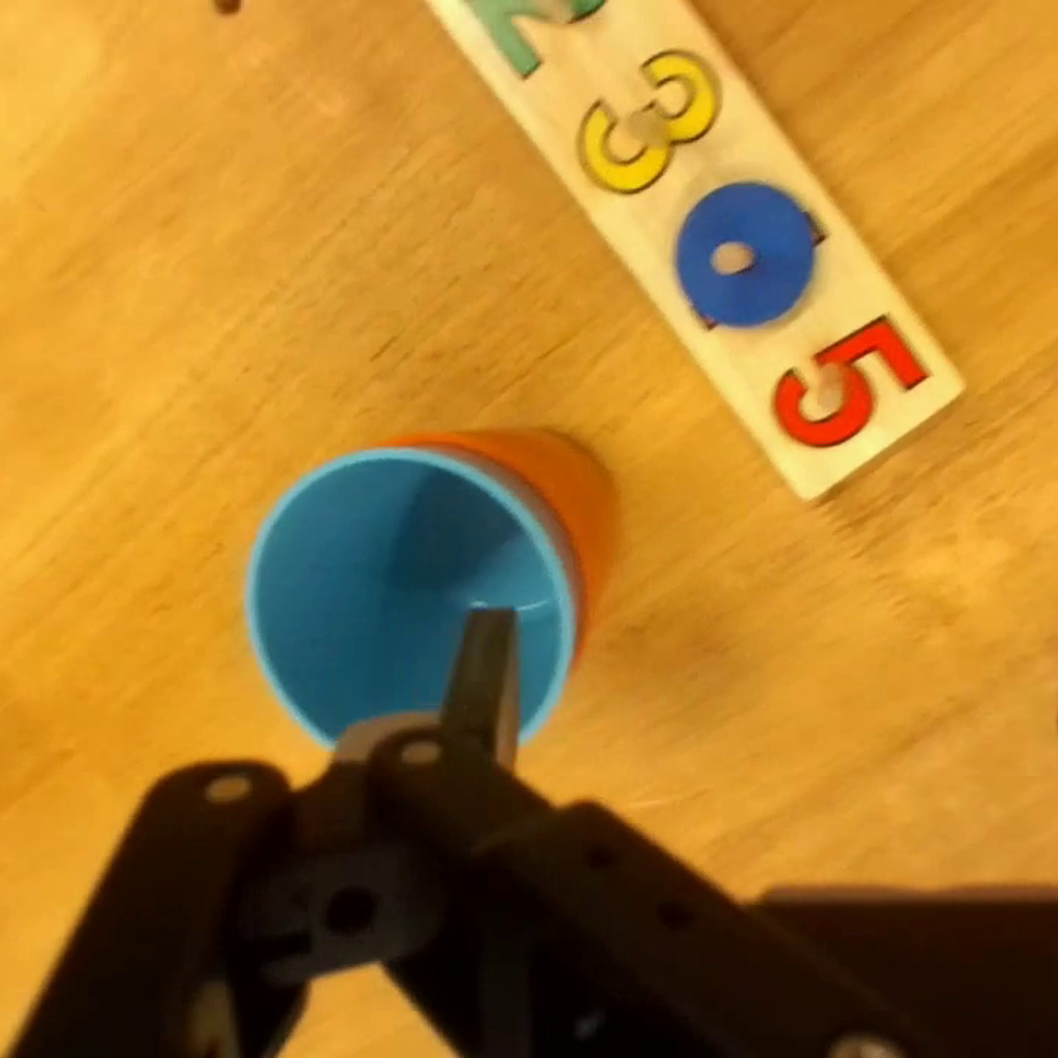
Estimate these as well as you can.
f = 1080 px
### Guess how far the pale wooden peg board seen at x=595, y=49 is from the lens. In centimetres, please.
29.3 cm

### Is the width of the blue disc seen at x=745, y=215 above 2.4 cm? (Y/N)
Y

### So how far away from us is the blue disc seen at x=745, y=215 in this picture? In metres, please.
0.287 m

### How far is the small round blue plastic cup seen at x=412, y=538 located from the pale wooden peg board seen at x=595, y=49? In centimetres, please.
15.1 cm

